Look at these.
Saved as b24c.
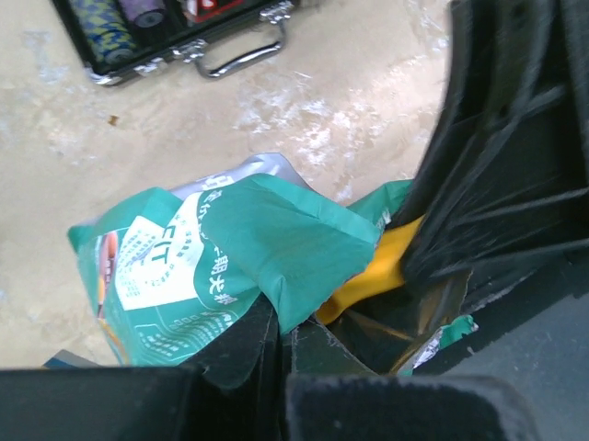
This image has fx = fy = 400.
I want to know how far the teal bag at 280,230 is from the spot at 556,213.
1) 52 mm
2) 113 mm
2
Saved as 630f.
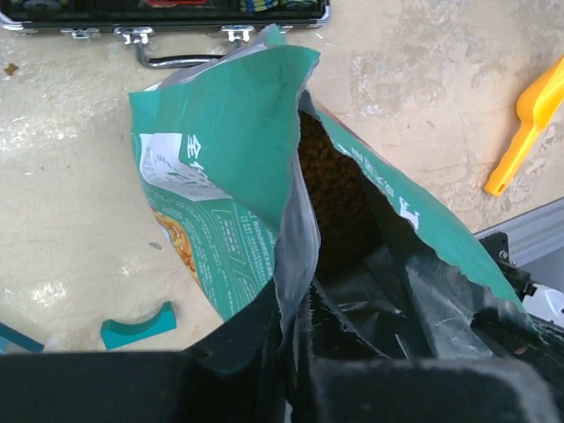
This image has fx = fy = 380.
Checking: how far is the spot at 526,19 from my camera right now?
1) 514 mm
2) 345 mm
1
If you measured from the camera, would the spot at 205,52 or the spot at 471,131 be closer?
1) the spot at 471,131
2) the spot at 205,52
2
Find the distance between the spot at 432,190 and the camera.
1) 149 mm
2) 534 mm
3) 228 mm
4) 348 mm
2
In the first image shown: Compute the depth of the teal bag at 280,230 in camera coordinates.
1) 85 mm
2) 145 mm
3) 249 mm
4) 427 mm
2
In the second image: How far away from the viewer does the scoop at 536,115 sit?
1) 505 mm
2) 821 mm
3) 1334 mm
1
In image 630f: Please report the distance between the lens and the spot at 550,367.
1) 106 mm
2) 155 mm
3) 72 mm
1
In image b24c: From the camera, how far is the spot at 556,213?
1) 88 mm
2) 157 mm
2
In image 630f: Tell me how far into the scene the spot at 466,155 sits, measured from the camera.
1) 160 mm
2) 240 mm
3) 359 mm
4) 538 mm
4
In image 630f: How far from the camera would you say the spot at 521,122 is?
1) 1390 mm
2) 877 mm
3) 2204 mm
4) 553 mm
4
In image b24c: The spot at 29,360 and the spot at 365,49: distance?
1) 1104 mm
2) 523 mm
2
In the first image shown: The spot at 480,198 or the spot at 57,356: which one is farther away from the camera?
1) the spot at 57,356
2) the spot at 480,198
1
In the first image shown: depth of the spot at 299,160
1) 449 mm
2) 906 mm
1
